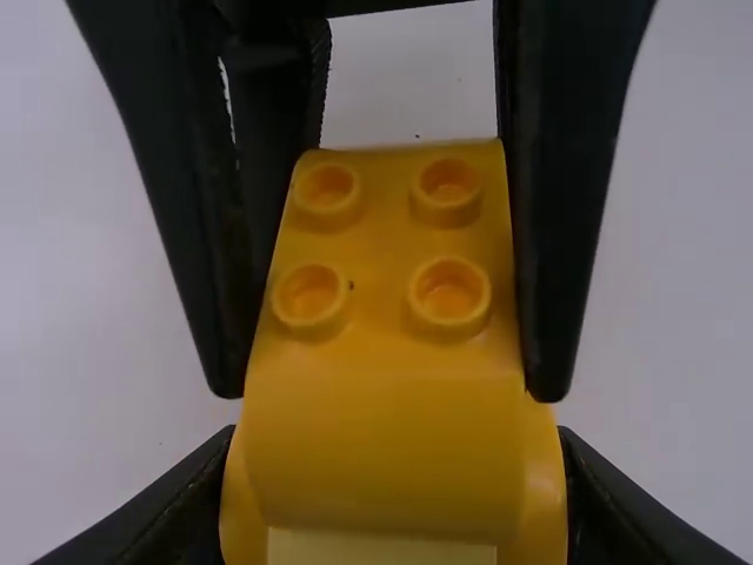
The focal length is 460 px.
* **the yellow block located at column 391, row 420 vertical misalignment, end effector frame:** 3.4 centimetres up.
